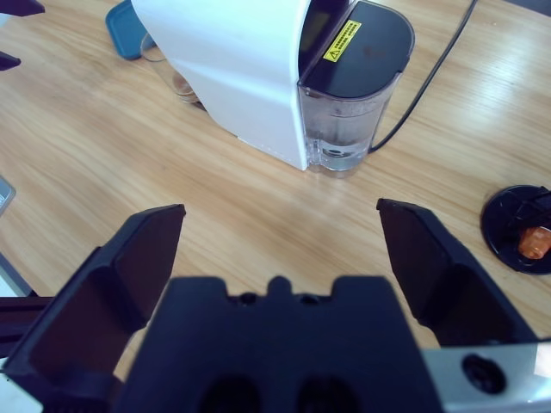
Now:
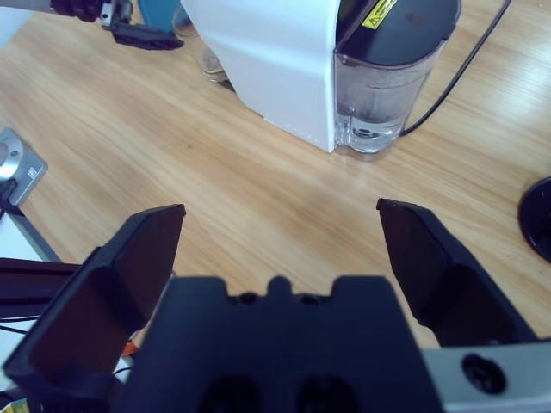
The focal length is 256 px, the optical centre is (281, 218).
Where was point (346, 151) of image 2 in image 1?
[318, 169]
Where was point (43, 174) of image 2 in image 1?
[11, 200]
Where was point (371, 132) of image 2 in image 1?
[341, 152]
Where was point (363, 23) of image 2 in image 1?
[324, 56]
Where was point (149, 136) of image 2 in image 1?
[121, 158]
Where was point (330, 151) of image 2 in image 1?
[303, 169]
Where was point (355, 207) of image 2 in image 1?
[329, 223]
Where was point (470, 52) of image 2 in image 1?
[430, 71]
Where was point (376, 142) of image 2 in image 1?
[345, 161]
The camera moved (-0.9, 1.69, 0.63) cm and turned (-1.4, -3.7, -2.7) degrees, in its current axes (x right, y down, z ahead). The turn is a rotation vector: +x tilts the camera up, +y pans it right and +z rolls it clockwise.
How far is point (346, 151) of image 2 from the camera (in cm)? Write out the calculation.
Match in image 1: (318, 169)
Lens distortion: small
Without the rotation = (318, 169) rotated by (1.4, 3.7, 2.7) degrees = (338, 164)
Shift in y = 164 − 151 = 13 px
Pixels from centre = 164 − 218 = -54 px
Depth = (focal length × move down − pixels from centre × move ahead) / shift = (256 × 1.69 − (-54) × 0.63) / 13 = (432.64 − (-34.02)) / 13 = 466.66 / 13 = 35.9 cm
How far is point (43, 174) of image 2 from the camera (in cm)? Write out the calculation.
Match in image 1: (11, 200)
Lens distortion: too large to triangulate
Depth ≈ 47.6 cm
